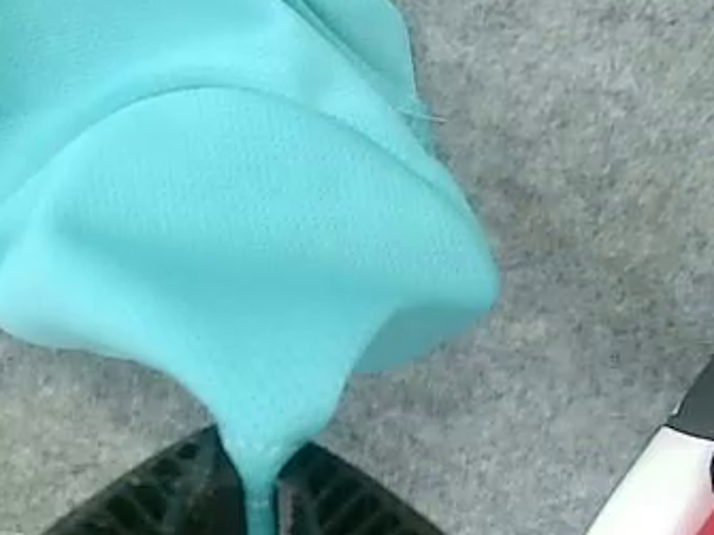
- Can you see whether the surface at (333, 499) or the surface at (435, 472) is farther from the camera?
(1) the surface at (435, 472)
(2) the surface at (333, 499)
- (1)
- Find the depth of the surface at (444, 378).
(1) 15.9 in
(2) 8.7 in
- (2)
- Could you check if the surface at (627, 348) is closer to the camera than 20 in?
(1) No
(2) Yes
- (2)
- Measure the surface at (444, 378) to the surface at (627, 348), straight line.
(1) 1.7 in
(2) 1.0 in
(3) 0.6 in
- (1)
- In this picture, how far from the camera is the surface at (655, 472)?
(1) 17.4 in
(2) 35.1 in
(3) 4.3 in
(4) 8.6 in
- (4)
